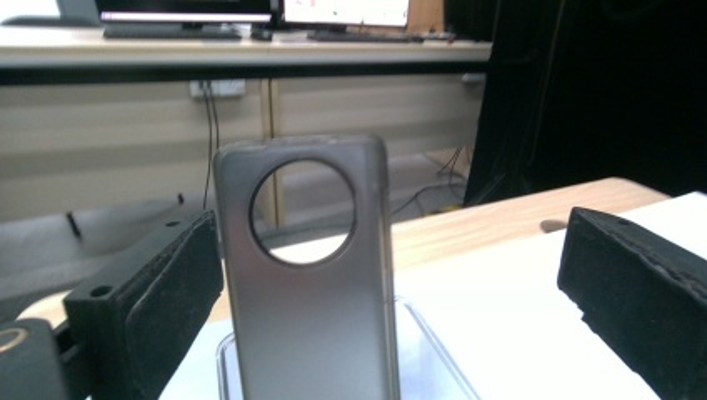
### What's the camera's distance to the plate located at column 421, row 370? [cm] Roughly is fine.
About 24 centimeters.

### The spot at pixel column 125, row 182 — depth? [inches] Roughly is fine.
Estimated at 46 inches.

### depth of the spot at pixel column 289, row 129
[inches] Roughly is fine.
Its depth is about 55 inches.

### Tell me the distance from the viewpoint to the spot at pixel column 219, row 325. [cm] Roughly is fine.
Estimated at 26 centimeters.

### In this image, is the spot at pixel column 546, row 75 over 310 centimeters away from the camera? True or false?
false

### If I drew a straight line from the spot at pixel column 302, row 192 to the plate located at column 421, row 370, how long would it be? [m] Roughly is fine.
Looks like 1.54 meters.

